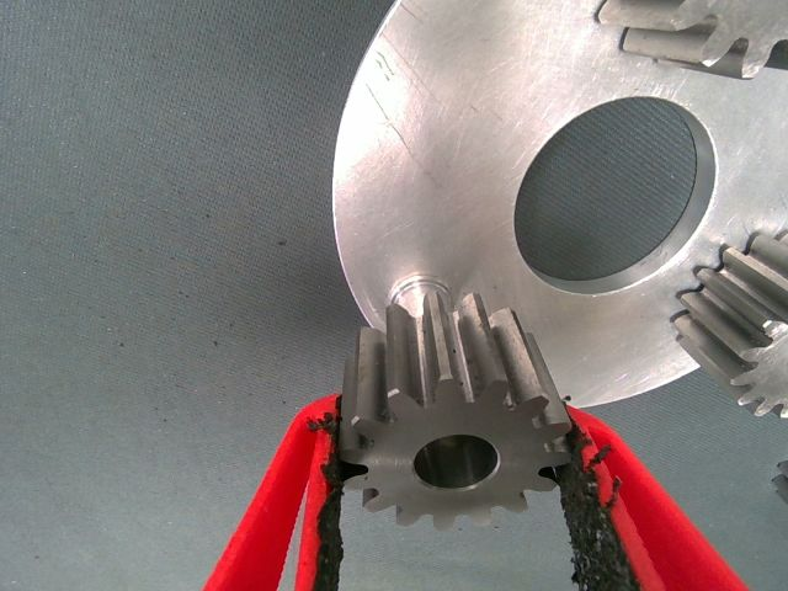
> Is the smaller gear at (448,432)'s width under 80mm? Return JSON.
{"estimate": true}
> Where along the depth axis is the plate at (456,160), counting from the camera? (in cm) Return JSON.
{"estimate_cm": 11.1}
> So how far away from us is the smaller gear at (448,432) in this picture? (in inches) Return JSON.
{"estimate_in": 3.2}
